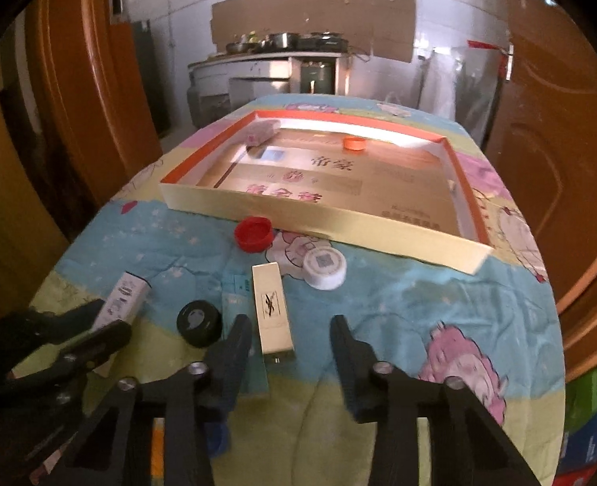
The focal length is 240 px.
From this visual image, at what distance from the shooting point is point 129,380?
58 millimetres

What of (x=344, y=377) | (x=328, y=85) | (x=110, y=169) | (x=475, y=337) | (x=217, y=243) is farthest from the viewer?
(x=328, y=85)

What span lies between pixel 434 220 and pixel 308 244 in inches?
4.89

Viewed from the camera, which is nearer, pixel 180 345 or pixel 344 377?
pixel 344 377

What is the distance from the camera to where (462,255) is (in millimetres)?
154

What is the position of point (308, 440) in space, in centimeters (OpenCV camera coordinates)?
(0.6, 10.0, 9.5)

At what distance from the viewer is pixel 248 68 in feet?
4.638

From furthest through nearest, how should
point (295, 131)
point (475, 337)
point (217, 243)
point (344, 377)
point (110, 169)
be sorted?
point (295, 131), point (110, 169), point (217, 243), point (475, 337), point (344, 377)

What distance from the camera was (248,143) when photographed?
30.0 centimetres

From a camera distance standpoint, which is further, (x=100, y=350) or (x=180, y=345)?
(x=180, y=345)

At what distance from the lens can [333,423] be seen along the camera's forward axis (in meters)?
0.101

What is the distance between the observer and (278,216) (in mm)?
190

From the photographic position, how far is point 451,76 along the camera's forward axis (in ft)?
2.975

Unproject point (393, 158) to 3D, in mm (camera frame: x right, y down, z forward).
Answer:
(121, -109, 283)

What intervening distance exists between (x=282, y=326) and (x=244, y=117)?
1.044ft

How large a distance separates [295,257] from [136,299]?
119mm

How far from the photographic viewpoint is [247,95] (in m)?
1.761

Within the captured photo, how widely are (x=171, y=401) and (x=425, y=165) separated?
1.086ft

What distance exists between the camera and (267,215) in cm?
19.4

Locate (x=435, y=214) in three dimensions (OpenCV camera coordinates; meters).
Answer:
(0.134, -0.030, 0.211)

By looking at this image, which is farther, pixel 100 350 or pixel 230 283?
pixel 230 283

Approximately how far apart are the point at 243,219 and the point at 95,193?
235 mm

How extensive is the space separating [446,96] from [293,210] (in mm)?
1406
